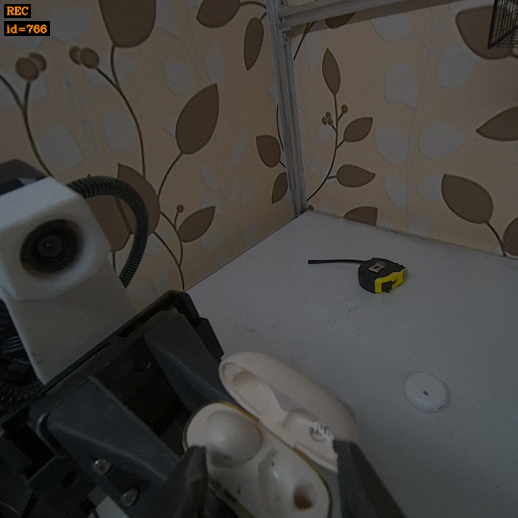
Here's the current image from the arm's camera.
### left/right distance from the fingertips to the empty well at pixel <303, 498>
right by 10 millimetres

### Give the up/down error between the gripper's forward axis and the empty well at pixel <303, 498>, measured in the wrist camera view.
down by 12 millimetres

